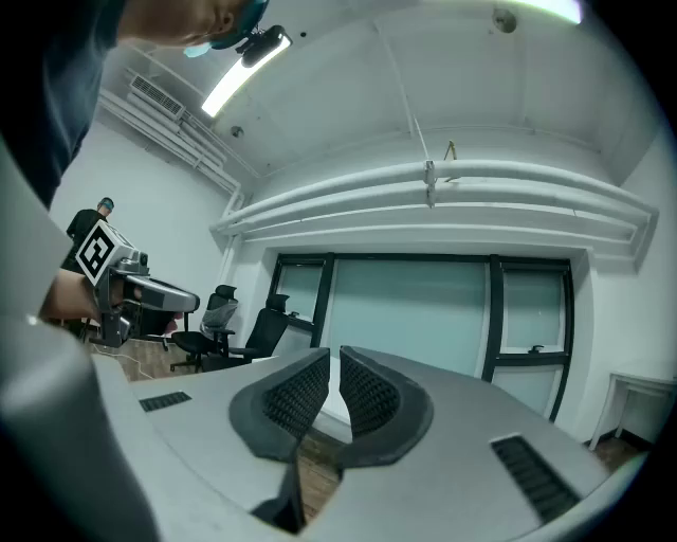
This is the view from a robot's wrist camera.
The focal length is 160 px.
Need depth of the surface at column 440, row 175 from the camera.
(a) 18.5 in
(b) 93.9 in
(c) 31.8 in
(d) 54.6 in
(c) 31.8 in
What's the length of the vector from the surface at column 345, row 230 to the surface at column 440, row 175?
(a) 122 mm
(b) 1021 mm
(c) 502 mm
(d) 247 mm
(b) 1021 mm
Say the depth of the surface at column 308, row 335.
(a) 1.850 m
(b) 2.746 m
(a) 1.850 m
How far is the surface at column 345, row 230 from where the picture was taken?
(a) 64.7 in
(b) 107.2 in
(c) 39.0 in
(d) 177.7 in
(a) 64.7 in
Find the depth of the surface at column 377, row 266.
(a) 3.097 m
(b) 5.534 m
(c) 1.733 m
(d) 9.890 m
(c) 1.733 m
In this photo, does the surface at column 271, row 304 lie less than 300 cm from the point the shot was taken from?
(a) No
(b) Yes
(b) Yes
